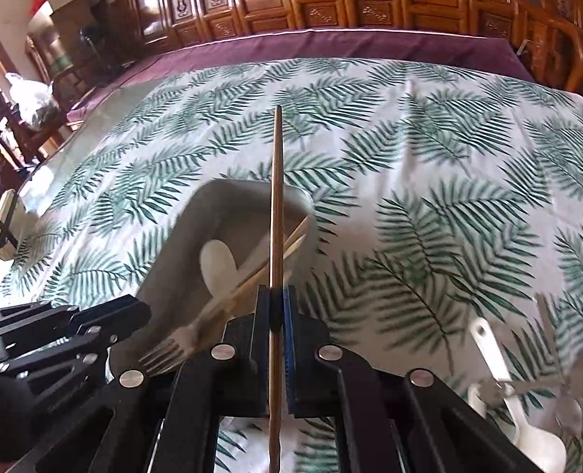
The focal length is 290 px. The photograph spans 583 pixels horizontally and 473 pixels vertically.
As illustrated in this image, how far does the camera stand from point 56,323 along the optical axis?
141 millimetres

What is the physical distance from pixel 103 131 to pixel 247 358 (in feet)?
2.328

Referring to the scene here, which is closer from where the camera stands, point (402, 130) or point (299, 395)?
point (299, 395)

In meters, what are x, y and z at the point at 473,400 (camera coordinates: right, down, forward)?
(0.140, 0.127, 0.166)

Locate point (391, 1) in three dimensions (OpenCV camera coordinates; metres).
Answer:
(0.389, -0.860, 0.778)

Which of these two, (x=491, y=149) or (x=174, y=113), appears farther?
(x=174, y=113)

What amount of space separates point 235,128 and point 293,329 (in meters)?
0.386

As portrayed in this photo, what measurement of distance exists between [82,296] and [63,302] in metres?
0.040

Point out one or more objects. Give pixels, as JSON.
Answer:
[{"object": "single dark wooden chopstick", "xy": [276, 235]}]

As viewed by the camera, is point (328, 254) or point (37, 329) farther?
point (328, 254)

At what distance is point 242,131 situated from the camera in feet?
1.342

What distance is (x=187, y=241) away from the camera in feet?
0.887

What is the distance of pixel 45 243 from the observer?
37.8 centimetres

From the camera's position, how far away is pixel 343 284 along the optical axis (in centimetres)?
24.8

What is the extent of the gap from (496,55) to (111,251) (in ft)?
3.671

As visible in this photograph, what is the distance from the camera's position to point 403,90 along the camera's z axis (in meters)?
0.395

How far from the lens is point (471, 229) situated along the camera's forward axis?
0.807ft

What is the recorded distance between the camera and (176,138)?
1.462 ft
